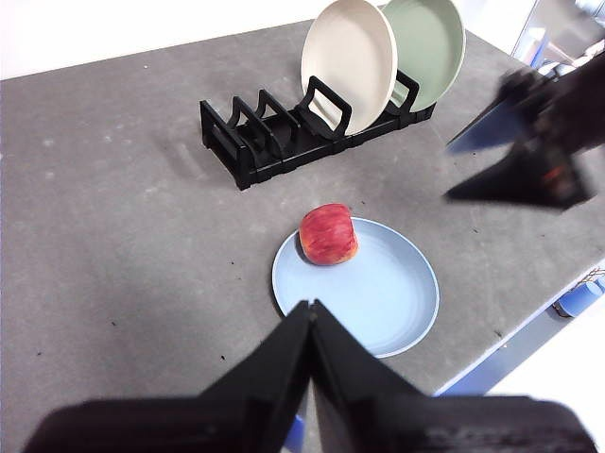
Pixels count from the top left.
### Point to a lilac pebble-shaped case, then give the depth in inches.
not in view

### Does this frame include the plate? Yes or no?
yes

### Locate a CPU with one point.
not in view

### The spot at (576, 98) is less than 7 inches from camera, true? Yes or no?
no

